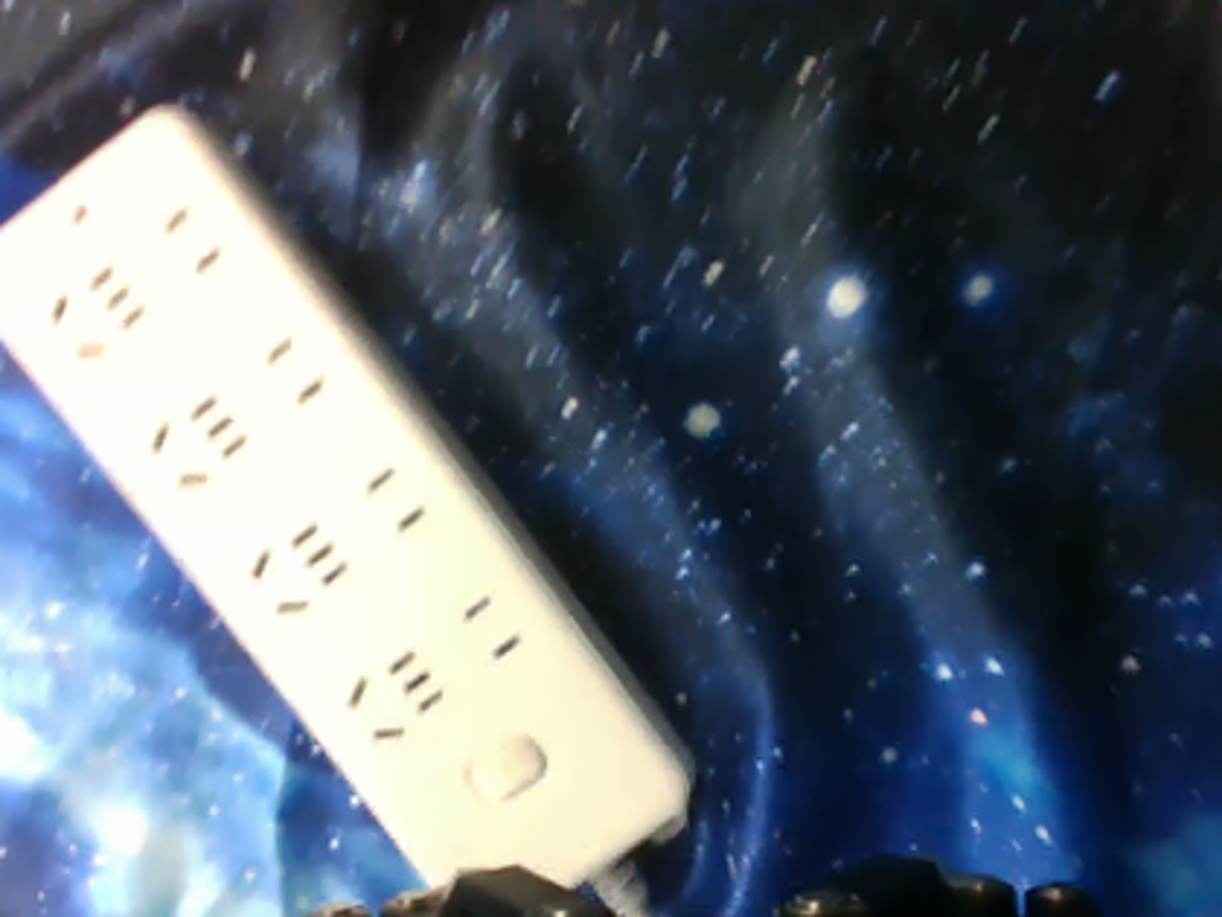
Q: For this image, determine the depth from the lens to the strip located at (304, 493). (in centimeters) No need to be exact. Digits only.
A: 34
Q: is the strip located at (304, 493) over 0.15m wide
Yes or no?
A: no
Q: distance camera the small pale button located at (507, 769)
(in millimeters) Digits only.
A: 347
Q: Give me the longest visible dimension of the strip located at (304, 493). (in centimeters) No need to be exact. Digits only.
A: 23
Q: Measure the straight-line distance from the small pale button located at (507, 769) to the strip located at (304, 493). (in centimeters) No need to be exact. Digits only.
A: 9
